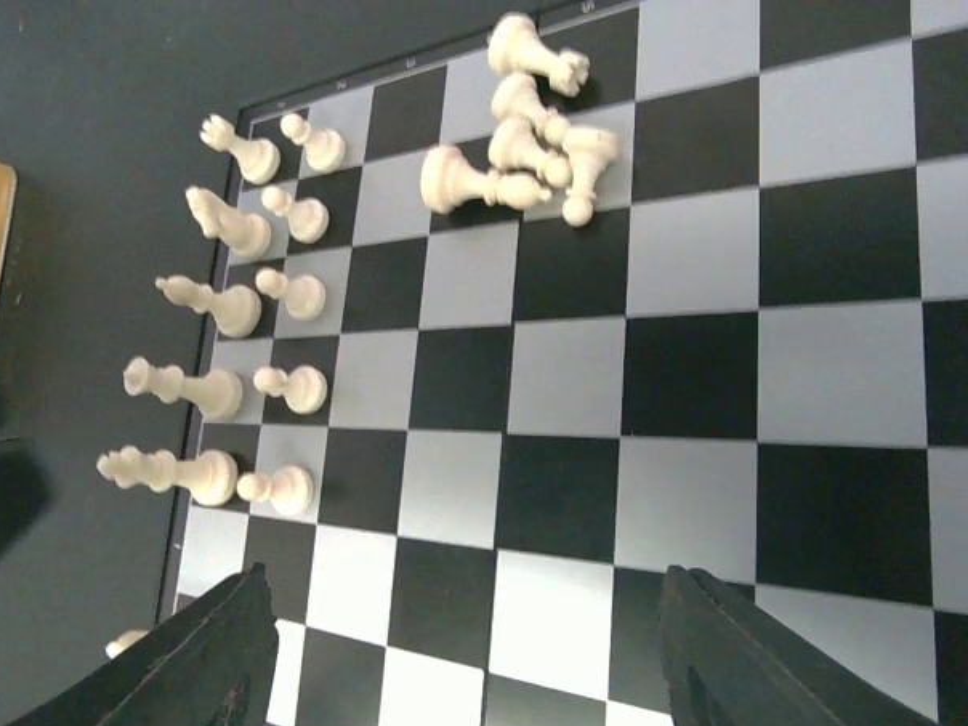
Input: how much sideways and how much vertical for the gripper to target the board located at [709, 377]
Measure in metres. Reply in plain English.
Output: Shift 0.058 meters to the right and 0.008 meters up.
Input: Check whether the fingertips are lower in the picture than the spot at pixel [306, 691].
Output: No.
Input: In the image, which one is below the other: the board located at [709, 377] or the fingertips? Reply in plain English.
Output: The fingertips appear below the board located at [709, 377] in the image.
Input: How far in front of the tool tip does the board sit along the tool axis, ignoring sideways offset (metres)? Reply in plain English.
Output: 0.066 meters along the approach axis.
